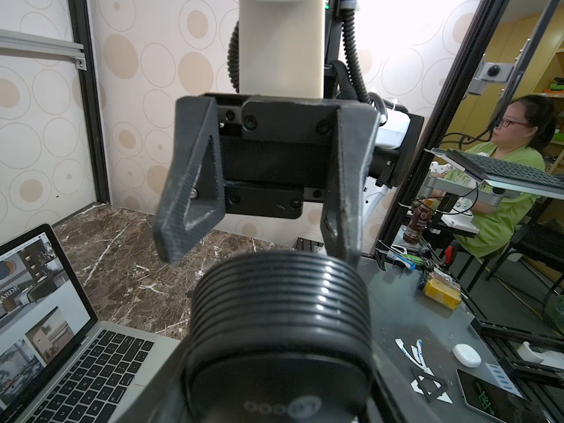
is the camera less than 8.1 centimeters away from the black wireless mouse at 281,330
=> yes
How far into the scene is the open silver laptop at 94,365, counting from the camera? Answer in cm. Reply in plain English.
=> The photo places the open silver laptop at 94,365 at a depth of 38.4 centimeters.
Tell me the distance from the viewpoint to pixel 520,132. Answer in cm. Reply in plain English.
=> The camera sees pixel 520,132 at a depth of 123.1 centimeters.
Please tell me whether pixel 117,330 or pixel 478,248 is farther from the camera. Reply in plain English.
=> Ranking pixel 117,330 and pixel 478,248 by depth, the farther comes out as pixel 478,248.
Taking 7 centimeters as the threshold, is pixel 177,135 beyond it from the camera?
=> yes
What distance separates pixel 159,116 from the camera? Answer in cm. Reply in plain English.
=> From the viewpoint of this photo, pixel 159,116 is 73.5 centimeters away.
